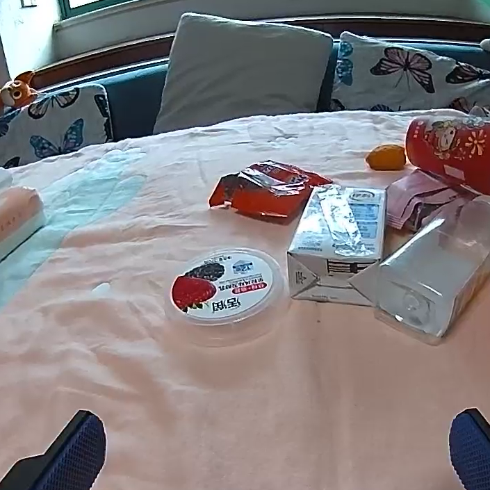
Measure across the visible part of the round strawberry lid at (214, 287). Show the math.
Actual size ≈ 8.0 cm
Opposite edges: (170, 295), (280, 276)
Size in the image = √((280 - 170)² + (295 - 276)²) = 112 px
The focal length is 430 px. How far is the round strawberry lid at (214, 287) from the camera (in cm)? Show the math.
Distance from the camera = focal length · actual size / size in the image = 430 · 8.0 / 112 = 30.7 cm
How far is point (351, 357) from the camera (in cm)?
26.2
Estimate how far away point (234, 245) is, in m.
0.376
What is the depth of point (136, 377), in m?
0.265
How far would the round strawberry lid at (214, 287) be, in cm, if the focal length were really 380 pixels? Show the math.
Distance from the camera = focal length · actual size / size in the image = 380 · 8.0 / 112 = 27.1 cm
